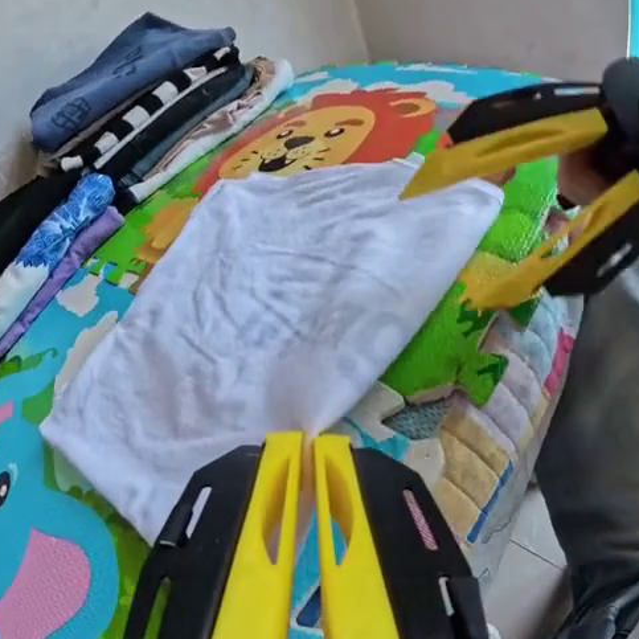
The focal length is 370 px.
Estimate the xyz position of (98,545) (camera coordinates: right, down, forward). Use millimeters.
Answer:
(-208, 193, 260)

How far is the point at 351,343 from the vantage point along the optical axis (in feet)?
0.93

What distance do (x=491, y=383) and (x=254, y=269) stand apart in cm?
25.2

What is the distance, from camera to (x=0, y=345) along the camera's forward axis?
528 mm

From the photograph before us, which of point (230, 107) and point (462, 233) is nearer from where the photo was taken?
point (462, 233)

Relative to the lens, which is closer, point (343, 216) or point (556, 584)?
point (343, 216)

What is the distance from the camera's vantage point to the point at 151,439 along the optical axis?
0.952 ft

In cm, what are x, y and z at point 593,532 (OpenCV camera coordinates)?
(35.4, 24.0, 33.7)

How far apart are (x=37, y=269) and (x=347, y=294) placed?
0.56 m

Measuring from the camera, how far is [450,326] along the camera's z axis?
304 mm

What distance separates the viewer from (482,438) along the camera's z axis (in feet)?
0.89

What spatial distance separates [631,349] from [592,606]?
1.057ft

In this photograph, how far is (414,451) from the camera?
0.24m

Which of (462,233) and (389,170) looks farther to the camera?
(389,170)

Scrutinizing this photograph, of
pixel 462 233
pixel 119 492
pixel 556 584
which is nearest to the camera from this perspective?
pixel 119 492

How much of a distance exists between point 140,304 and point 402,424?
12.33 inches

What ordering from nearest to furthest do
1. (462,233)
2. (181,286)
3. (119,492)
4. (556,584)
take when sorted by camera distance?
1. (119,492)
2. (462,233)
3. (181,286)
4. (556,584)

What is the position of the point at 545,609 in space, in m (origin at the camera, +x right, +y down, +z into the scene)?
(0.518, 0.594, 0.551)

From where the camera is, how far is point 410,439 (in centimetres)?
25.4

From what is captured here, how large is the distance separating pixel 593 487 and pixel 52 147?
1.00m

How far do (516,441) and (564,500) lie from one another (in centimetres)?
21.8

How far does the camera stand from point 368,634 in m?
0.05

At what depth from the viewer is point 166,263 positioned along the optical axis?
0.44 m
